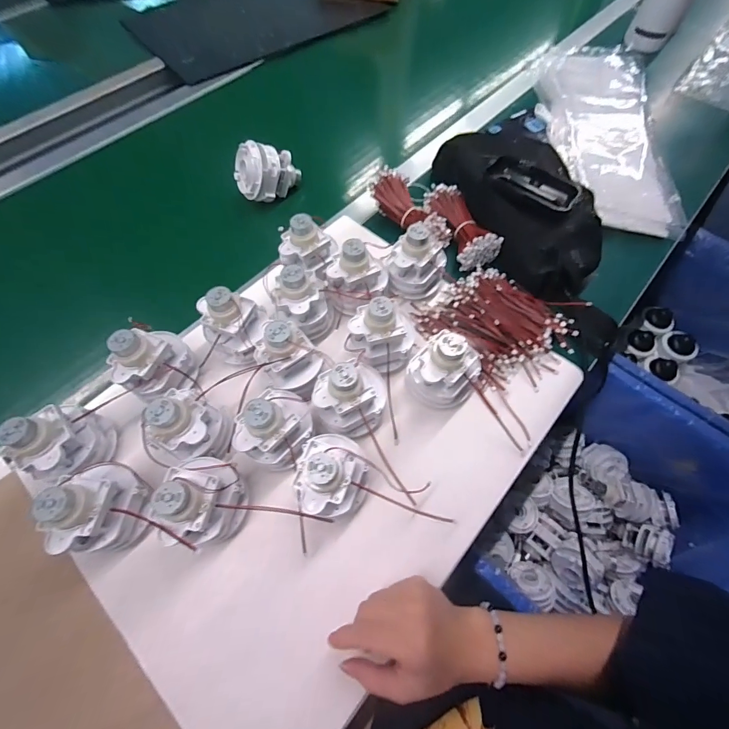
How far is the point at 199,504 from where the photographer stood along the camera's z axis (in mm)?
274

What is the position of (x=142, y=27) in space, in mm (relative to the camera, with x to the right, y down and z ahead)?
(-482, -730, 762)

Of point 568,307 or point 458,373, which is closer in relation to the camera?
point 458,373

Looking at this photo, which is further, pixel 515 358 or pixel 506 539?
pixel 506 539

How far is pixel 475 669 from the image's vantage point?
0.880 feet

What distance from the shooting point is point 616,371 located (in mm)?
594

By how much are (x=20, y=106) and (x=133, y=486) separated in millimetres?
940

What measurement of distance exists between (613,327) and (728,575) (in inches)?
19.03

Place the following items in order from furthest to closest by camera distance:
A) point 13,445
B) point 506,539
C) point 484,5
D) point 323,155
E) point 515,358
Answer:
point 484,5 > point 323,155 > point 506,539 > point 515,358 > point 13,445

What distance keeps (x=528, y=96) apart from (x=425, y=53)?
1.39m

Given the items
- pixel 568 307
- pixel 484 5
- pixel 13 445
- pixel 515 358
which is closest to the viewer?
pixel 13 445

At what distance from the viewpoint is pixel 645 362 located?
823 millimetres

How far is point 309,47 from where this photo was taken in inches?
33.80

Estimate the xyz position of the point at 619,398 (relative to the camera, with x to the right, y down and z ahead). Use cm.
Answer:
(44.5, 5.9, 61.3)

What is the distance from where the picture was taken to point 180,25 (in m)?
0.77

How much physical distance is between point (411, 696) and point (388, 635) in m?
0.05

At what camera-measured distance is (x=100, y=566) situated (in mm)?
307

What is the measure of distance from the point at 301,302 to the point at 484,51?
2.06 m

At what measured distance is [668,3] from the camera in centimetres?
66.0

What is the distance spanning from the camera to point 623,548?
67.0 cm

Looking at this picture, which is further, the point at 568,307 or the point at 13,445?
the point at 568,307

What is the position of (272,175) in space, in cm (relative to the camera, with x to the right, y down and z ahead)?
(-12.6, -26.0, 48.2)

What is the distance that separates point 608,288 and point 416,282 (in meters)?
0.32
